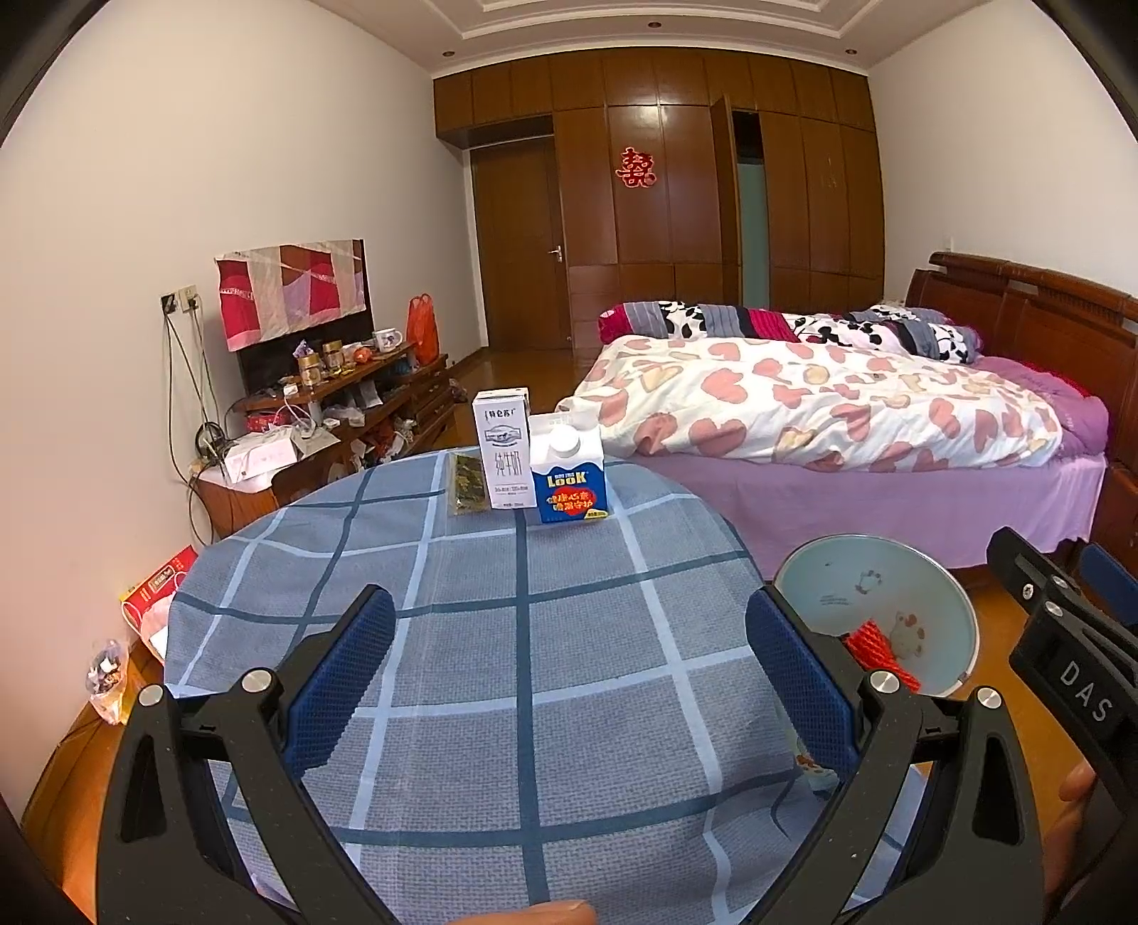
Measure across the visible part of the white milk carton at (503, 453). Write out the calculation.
Real size ≈ 13.4 cm
Endpoints: (499, 389), (508, 508)
Size in pixels = √((508 - 499)² + (508 - 389)²) = 119 px
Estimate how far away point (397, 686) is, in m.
0.28
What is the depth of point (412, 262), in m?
2.72
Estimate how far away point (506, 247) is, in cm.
368.4
